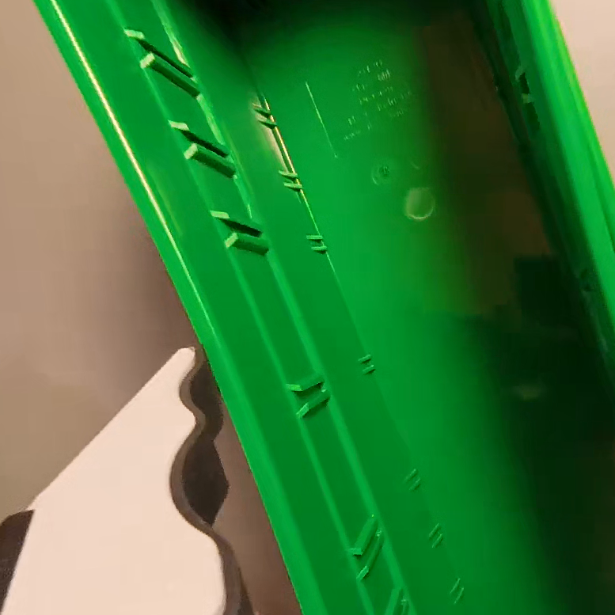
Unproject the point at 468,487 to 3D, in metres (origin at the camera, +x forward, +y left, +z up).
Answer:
(0.215, -0.060, -0.065)

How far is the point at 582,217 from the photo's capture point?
0.426 feet

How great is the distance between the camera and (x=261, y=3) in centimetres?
22.9

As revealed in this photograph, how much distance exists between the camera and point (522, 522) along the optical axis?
0.683ft

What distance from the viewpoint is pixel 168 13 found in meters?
0.20

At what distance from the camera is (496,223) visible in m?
0.21

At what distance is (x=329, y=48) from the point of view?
0.731 ft

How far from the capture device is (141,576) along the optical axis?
0.08 meters

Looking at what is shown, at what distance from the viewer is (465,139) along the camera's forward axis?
8.19 inches

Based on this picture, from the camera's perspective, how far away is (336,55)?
0.729ft
